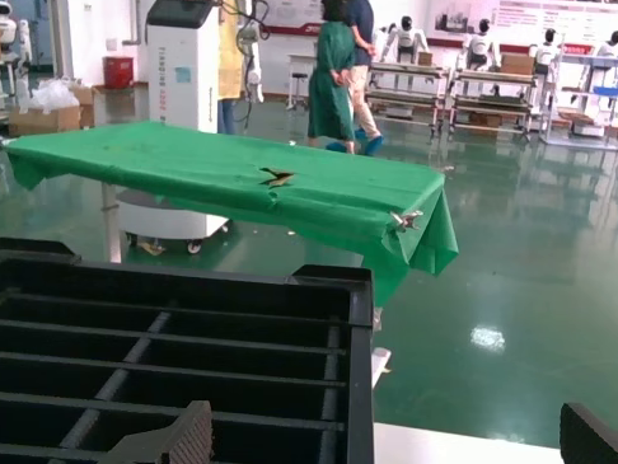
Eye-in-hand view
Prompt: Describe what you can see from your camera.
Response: A black crate with bars across it sits in front of a table covered with a green cloth, in a large room with a shiny green floor where people stand near a row of robots in the background.

Prompt: Estimate depth: the spot at (594, 176). [centimetres] Round it.
Response: about 448 cm

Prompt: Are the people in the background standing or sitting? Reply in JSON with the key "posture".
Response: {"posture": "standing"}

Prompt: Tell me how far into the scene the green-draped table at (230, 187) sits, measured from the camera. [centimetres] Round it.
Response: about 84 cm

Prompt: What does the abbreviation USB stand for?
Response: Universal Serial Bus

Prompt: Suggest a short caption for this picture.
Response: Robotics workshop with a draped table

Prompt: Does the spot at (440, 310) lie farther from the camera than the spot at (443, 57)? Reply YES or NO.
Response: NO

